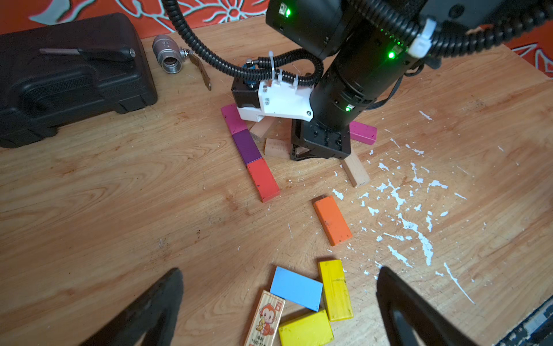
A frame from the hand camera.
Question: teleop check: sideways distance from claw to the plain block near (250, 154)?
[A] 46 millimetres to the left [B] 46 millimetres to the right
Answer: A

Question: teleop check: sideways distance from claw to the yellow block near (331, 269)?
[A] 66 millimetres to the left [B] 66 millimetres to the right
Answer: B

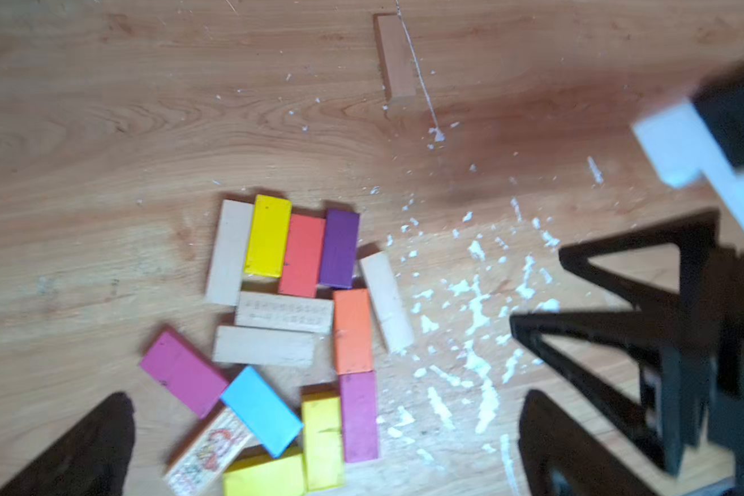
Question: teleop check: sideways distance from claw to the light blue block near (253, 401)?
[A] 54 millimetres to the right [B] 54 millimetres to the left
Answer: B

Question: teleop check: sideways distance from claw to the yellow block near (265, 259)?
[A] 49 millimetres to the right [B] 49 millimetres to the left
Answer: B

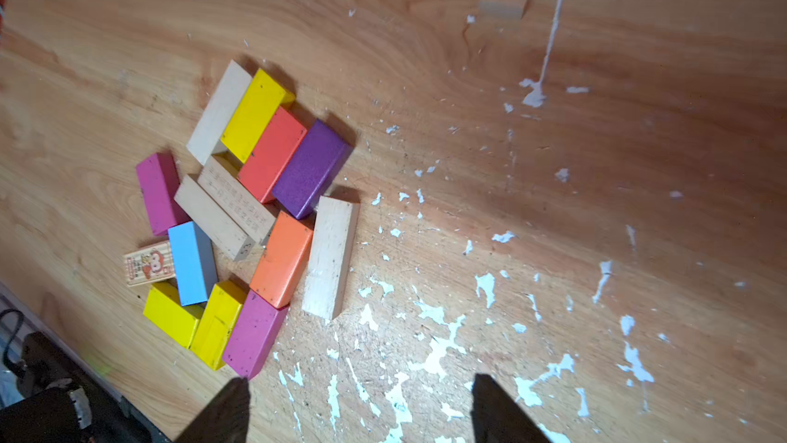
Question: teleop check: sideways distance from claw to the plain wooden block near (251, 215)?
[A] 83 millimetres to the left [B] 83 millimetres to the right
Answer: A

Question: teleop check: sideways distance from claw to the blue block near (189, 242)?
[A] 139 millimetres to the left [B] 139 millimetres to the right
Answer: A

